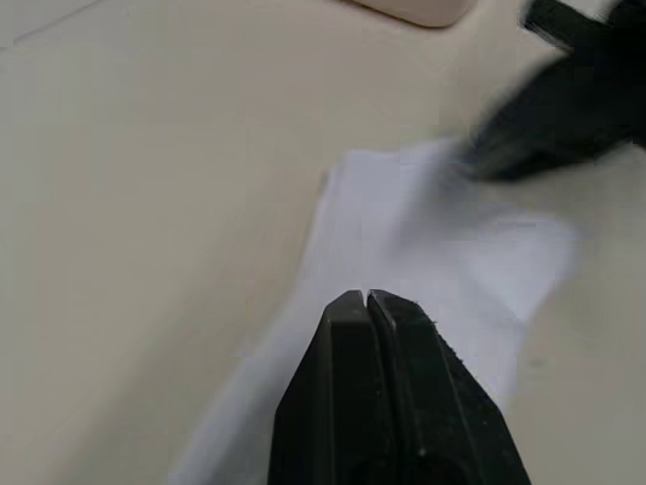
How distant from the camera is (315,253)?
0.19 meters

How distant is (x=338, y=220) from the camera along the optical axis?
0.20m

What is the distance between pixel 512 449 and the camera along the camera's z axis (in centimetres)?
6.0

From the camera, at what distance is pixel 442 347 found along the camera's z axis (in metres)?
0.07

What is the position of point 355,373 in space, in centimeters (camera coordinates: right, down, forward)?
(0.4, 1.8, 6.5)

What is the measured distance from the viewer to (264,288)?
17.9 cm

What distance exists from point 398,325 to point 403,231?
0.440 feet

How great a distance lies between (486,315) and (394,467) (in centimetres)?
13.5

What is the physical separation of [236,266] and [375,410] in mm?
131

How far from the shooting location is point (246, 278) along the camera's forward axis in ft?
0.59

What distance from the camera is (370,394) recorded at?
0.06 meters

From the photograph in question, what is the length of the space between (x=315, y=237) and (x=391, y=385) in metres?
0.14

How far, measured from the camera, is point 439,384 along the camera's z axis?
0.06 metres

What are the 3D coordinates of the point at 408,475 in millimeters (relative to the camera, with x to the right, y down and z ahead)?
(10, 28, 56)

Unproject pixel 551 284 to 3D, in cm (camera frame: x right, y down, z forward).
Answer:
(9.4, 1.8, 19.6)

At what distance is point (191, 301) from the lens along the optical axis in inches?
6.74
